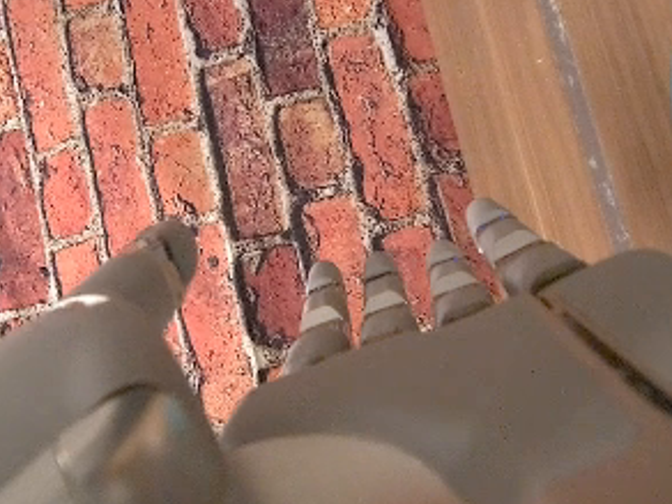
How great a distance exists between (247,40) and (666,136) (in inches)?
17.05

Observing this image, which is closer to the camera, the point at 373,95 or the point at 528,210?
the point at 528,210

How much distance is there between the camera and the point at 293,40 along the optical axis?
522 millimetres

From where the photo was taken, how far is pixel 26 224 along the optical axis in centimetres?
53.9

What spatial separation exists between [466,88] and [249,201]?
0.228m

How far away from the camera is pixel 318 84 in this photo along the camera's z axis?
516 millimetres

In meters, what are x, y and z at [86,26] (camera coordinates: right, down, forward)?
(-0.280, -0.232, 0.541)

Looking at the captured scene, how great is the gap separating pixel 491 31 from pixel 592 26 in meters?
0.127

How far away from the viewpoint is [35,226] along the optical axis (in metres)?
0.538

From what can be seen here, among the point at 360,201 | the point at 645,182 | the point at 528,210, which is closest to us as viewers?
the point at 645,182

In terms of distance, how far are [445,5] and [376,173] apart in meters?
0.155

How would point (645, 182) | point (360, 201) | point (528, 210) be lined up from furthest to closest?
point (360, 201)
point (528, 210)
point (645, 182)

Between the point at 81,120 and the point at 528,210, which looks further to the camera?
the point at 81,120

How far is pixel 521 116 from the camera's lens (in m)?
0.320

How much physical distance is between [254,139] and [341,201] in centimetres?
10.8

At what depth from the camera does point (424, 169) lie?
505 millimetres

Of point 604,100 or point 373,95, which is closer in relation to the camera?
point 604,100

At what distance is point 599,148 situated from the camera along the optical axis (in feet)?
0.777

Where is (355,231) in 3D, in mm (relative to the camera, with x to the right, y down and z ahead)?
(18, -20, 505)

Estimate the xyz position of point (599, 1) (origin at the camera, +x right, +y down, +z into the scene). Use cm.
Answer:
(10.5, -9.3, 20.3)

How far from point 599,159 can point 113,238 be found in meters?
0.454

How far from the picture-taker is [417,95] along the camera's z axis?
50.8 cm

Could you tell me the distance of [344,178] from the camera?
0.509 metres
